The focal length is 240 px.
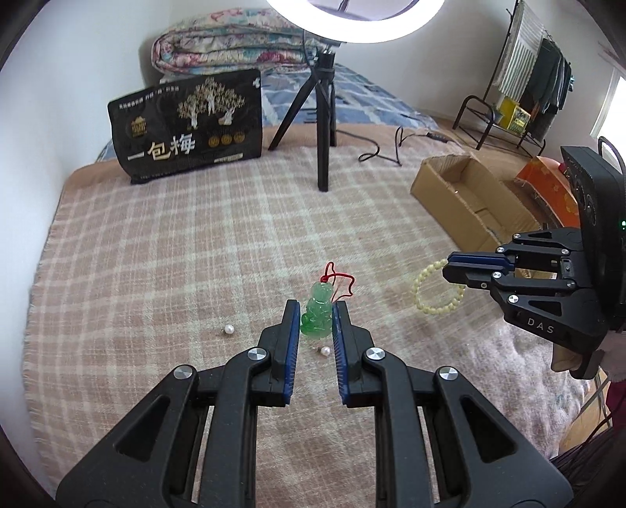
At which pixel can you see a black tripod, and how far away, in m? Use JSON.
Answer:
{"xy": [324, 117], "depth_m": 0.294}

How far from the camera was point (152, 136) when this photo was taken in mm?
264

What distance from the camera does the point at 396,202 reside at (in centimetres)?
34.2

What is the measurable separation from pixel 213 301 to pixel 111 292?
12.8 cm

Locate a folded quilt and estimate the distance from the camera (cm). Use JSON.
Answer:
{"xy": [231, 47], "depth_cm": 65.9}

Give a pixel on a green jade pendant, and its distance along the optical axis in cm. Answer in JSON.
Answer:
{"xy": [318, 314], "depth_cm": 11.6}

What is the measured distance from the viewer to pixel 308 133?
1.430 ft

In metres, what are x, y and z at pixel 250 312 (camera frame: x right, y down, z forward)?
(-0.059, 0.061, 0.216)

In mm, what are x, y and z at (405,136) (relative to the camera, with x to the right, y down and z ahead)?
(219, -262, 502)

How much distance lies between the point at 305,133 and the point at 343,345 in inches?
17.12

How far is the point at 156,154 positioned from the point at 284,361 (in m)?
0.350

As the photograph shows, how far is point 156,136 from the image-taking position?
267 millimetres

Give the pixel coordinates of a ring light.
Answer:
(352, 23)

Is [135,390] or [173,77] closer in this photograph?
[135,390]

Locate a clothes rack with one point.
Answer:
(520, 90)

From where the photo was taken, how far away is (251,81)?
0.274m

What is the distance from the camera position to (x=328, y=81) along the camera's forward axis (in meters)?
0.271

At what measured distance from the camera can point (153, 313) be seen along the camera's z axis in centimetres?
19.3

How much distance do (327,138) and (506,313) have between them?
297mm

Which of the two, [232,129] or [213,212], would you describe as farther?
[232,129]

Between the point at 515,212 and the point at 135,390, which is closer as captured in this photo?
the point at 135,390

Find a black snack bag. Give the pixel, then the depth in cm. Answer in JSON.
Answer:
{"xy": [187, 125], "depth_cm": 27.9}

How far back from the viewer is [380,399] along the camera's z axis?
65mm
